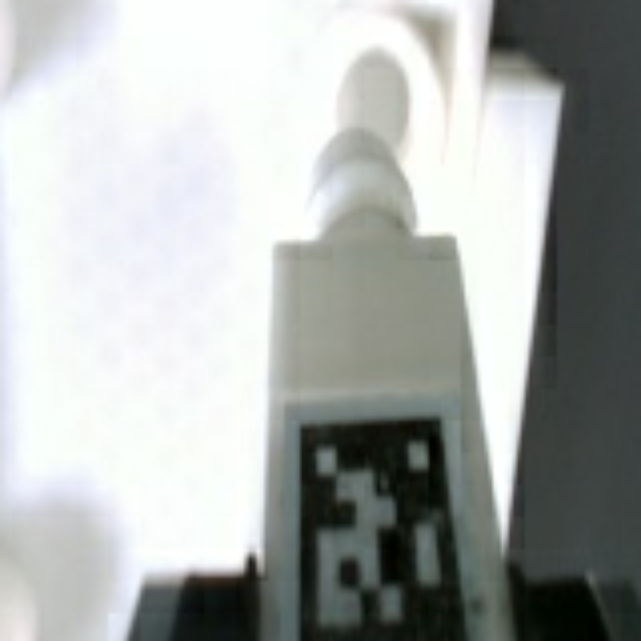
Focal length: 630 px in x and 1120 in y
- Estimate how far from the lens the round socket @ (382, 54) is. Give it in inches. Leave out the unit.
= 6.9
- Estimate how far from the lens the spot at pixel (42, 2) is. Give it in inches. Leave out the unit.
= 6.7
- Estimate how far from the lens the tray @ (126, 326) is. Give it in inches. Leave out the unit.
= 7.7
